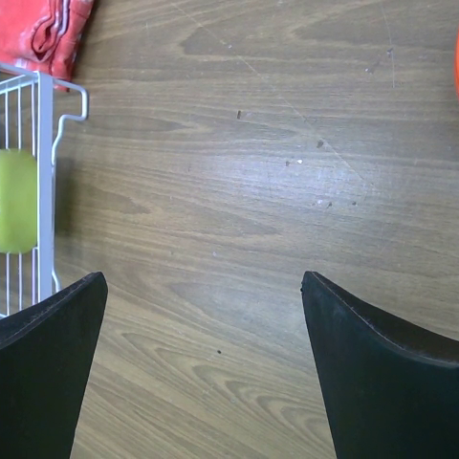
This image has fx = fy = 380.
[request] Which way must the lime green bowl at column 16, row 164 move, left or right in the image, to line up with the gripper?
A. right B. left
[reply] A.
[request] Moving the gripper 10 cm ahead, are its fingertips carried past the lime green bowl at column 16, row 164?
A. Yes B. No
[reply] B.
